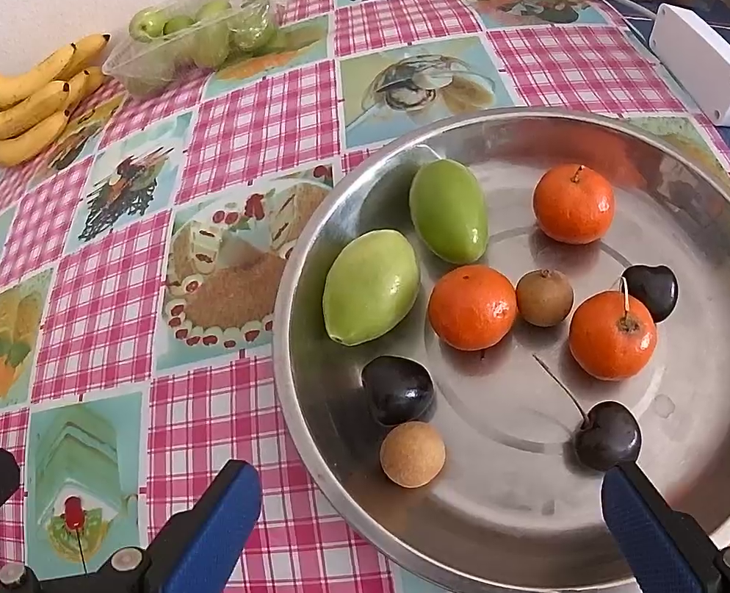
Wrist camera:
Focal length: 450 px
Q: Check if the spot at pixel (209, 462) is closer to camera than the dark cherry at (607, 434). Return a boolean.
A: False
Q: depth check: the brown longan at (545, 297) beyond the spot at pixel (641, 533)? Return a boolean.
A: True
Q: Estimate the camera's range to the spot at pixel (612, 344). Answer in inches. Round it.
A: Depth: 6 in.
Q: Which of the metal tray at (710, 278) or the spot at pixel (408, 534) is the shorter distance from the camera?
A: the spot at pixel (408, 534)
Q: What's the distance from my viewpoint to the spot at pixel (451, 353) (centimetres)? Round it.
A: It's 20 cm away.
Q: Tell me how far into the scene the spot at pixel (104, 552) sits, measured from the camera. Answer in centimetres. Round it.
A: 19 cm.
